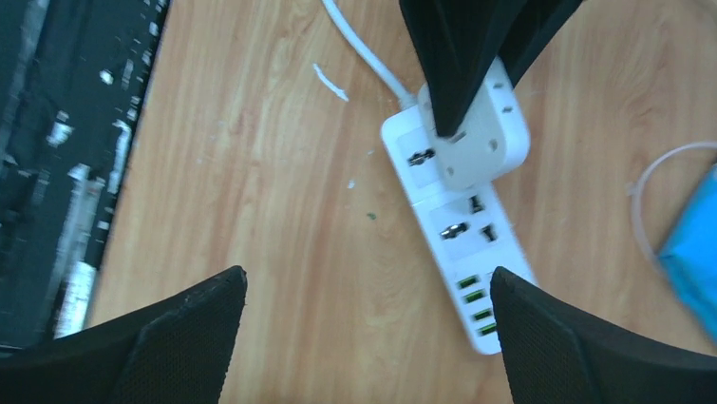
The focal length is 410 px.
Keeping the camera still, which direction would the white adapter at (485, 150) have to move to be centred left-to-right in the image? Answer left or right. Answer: left
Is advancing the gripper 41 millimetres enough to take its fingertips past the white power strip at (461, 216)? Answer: no
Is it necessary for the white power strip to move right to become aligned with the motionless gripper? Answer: no
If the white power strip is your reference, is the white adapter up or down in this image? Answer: up
